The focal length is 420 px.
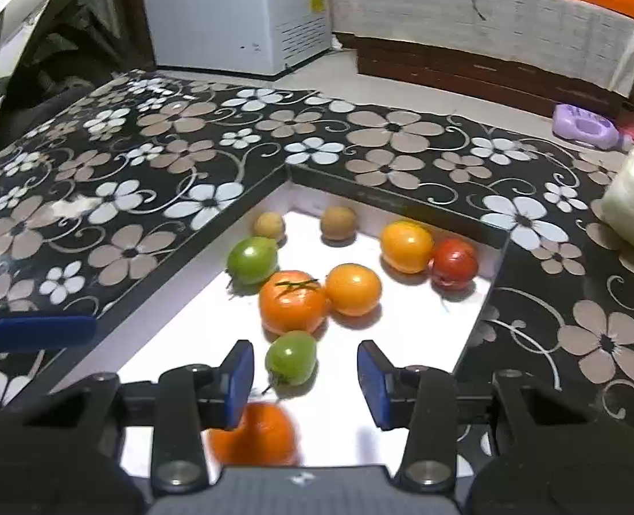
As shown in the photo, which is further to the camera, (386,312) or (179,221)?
(179,221)

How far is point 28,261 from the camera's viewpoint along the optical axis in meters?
0.318

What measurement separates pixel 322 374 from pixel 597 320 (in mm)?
190

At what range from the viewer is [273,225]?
300mm

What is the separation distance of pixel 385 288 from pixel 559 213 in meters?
0.184

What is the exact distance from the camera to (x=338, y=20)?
2.010 meters

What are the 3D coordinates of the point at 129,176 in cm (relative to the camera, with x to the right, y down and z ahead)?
(-19.4, -8.3, 40.6)

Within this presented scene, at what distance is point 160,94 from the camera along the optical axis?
567 millimetres

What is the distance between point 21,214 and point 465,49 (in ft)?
5.302

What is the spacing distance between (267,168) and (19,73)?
1007mm

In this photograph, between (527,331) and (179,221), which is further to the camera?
(179,221)

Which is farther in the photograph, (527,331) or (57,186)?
(57,186)

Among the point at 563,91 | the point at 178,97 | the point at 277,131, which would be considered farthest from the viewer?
the point at 563,91

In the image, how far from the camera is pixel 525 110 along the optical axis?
1.490 meters

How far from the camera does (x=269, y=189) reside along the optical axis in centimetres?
31.3

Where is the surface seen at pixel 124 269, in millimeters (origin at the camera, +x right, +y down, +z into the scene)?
(-148, 10, 306)

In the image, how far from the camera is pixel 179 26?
1.817 meters

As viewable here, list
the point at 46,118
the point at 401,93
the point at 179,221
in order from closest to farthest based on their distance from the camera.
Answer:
the point at 179,221
the point at 46,118
the point at 401,93

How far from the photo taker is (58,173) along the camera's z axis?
1.388ft

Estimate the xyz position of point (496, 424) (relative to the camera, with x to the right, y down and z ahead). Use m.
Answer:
(0.040, 0.037, 0.083)

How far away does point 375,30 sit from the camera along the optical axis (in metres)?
1.613

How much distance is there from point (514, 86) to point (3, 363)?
5.708 feet

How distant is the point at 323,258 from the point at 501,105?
5.138ft
